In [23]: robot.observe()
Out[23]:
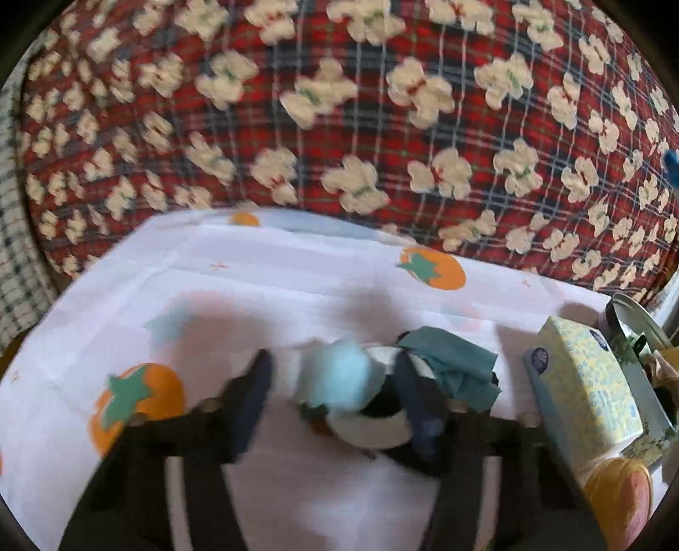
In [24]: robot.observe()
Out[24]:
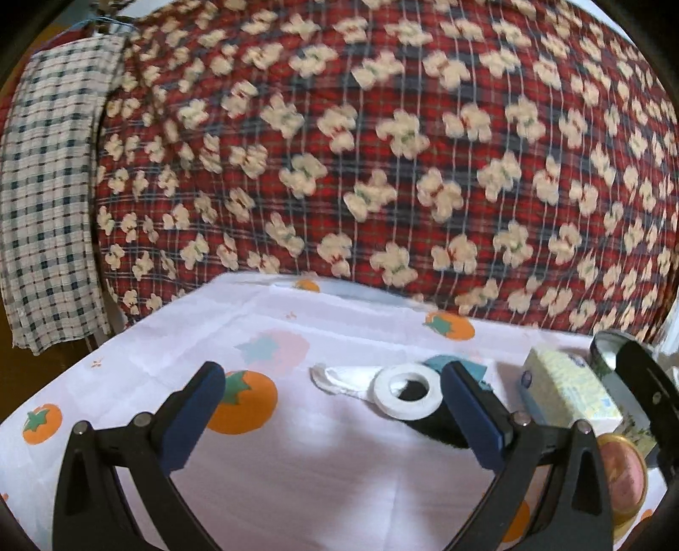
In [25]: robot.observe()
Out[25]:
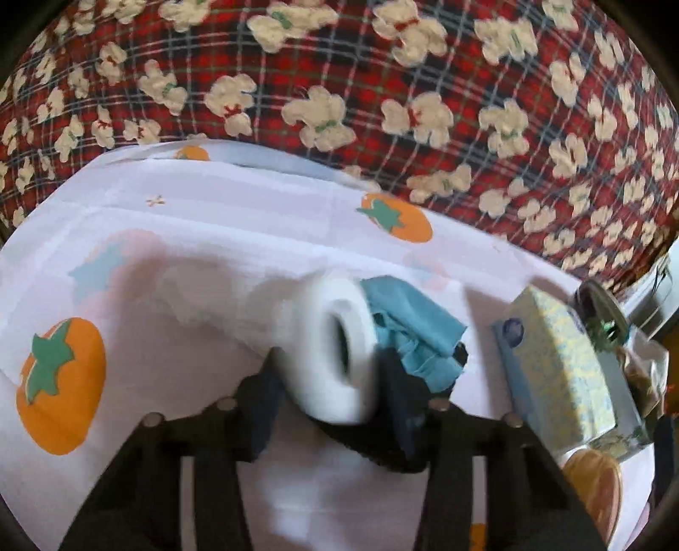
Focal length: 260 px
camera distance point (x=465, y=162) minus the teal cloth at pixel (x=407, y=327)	4.5 in
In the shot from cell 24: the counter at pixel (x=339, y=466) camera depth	6.3 in
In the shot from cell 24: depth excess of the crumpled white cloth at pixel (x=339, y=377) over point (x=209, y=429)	2.5 in
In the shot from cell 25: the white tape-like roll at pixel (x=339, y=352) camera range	4.4 in
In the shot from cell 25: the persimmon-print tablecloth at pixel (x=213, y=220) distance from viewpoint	7.5 in
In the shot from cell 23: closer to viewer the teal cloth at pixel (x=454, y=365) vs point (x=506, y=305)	the teal cloth at pixel (x=454, y=365)
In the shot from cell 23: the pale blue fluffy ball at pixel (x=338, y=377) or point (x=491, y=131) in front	the pale blue fluffy ball at pixel (x=338, y=377)
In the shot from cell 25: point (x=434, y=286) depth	8.2 in
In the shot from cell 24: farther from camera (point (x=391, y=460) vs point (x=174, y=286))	point (x=174, y=286)
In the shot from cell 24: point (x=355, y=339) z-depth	13.0 in
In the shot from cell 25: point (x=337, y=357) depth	4.2 in
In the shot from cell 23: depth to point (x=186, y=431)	2.5 in
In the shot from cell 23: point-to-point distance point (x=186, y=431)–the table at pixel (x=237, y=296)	6.8 in
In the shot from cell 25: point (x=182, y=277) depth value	5.9 in
